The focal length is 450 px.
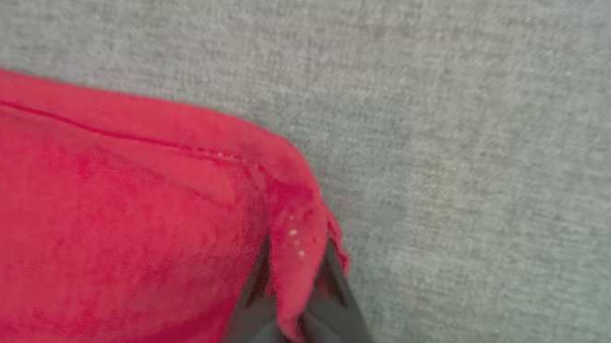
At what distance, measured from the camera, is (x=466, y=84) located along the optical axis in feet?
0.29

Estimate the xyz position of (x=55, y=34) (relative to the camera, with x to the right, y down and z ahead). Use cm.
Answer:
(-5.3, -2.9, 9.3)

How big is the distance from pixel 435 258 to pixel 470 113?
0.097 ft

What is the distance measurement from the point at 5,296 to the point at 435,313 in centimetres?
9.7

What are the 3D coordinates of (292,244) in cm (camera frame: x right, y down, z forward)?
(-0.2, 1.4, 8.4)

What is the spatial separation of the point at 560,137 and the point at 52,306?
11.3cm

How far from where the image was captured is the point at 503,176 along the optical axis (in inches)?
3.54

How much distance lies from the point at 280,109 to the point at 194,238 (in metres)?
0.03

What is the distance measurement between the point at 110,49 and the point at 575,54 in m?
0.09

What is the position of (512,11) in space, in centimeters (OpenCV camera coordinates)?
(3.9, -3.0, 8.8)

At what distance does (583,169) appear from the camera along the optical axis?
89 millimetres

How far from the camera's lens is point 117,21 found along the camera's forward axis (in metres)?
0.09

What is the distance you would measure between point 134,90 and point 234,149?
0.98 inches

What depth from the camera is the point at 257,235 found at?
0.09m

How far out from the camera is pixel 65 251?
96 mm

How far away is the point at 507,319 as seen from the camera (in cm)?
9.2

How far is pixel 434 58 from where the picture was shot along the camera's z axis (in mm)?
90

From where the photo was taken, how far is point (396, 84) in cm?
9.0
